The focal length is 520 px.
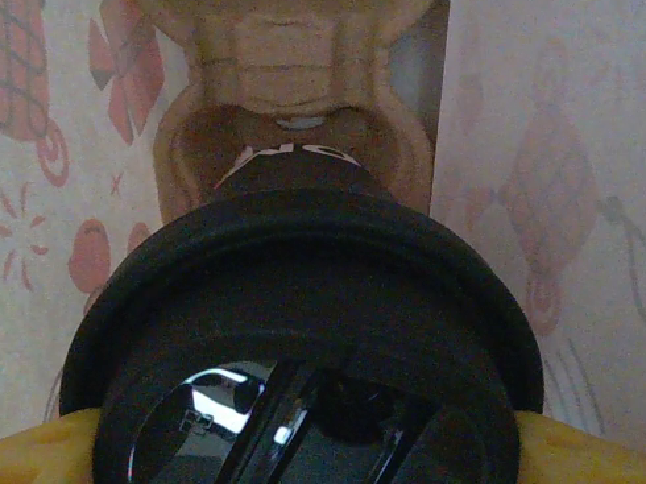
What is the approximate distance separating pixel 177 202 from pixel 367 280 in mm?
143

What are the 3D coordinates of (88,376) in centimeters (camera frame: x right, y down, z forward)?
(-3.9, 2.2, 8.4)

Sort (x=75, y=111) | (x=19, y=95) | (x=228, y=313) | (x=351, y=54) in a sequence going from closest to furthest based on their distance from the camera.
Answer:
(x=228, y=313), (x=19, y=95), (x=75, y=111), (x=351, y=54)

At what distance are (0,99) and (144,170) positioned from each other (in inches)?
3.18

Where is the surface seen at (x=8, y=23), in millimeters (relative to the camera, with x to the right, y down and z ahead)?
(-63, -44, 101)

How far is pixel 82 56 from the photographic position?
13.4 cm

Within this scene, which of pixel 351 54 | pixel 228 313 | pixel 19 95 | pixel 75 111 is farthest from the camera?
pixel 351 54

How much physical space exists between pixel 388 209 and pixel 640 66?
0.052 metres

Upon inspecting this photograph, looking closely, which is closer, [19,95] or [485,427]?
[485,427]

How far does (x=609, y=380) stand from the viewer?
98mm

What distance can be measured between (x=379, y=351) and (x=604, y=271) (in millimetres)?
59

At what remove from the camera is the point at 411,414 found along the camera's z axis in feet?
0.241

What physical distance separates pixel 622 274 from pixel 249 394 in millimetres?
70

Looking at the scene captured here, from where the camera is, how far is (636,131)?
9.2 cm

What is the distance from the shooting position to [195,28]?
0.584ft

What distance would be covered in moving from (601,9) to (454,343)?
0.242 ft

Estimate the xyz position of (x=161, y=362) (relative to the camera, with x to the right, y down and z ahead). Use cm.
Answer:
(-2.1, 1.6, 6.7)

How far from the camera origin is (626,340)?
9.3cm

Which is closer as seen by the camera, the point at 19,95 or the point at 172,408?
the point at 172,408

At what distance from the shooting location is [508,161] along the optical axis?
139 millimetres

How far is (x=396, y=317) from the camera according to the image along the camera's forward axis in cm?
7.1

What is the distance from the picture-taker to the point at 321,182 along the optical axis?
0.117 metres
